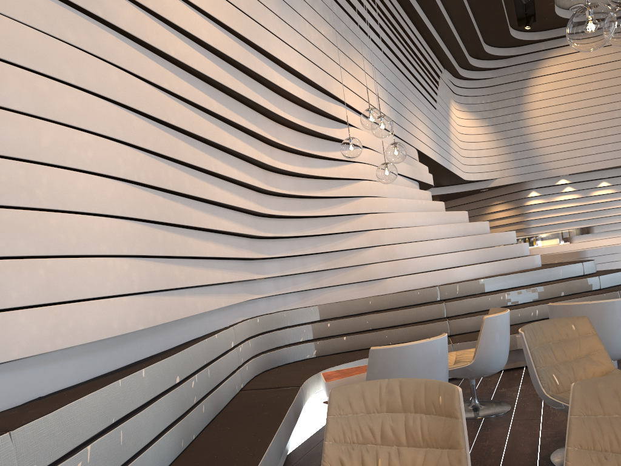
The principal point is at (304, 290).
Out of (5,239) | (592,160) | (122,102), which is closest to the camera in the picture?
(5,239)

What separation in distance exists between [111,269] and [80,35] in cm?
102

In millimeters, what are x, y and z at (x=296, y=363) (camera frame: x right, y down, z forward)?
(-75, 725, 5365)

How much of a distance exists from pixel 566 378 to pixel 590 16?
197cm

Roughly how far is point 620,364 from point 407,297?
2122 mm

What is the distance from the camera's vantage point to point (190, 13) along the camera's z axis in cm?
310

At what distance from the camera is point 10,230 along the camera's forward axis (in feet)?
6.20

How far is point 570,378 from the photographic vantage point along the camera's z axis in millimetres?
3117

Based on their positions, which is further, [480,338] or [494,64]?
[494,64]

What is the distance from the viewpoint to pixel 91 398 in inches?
79.9

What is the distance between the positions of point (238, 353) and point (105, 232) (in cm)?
224

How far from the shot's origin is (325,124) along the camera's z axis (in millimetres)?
5068

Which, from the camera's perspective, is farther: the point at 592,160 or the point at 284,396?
the point at 592,160

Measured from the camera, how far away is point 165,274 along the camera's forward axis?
9.57ft

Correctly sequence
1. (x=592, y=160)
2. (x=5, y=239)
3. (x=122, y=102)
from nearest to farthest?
1. (x=5, y=239)
2. (x=122, y=102)
3. (x=592, y=160)

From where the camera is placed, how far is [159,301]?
9.30 feet

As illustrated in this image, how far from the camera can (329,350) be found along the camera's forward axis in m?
5.55

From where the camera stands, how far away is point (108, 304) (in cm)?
234

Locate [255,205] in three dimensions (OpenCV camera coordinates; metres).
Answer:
(-0.40, -0.69, 4.33)

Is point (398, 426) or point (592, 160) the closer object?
point (398, 426)

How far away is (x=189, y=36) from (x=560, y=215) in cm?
1223

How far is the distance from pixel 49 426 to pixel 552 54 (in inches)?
539

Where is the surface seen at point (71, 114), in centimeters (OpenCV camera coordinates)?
(-97, -73, 223)
